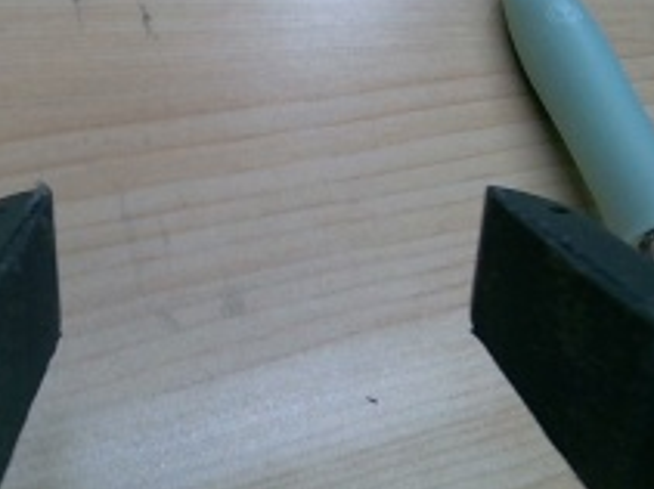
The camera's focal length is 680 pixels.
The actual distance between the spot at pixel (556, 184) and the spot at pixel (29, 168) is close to 156 mm.
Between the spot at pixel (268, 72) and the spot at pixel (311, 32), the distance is 27 mm.
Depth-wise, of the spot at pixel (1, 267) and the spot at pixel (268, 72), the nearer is the spot at pixel (1, 267).
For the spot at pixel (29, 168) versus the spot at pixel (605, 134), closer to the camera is the spot at pixel (29, 168).
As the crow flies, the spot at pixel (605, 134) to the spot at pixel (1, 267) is 177 mm.
